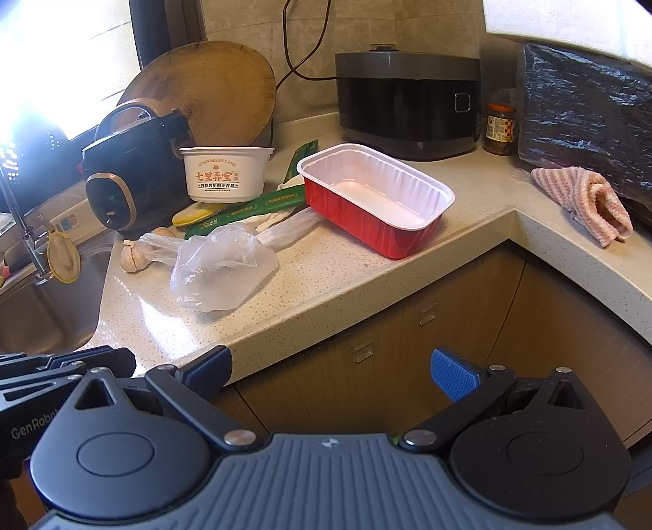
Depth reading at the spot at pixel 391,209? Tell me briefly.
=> 39.5 cm.
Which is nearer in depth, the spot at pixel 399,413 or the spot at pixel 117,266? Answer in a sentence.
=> The spot at pixel 117,266 sits closer.
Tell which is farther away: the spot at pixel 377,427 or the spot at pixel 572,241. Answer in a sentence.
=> The spot at pixel 377,427 is deeper.
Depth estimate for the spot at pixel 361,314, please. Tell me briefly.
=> About 32.5 cm from the camera.
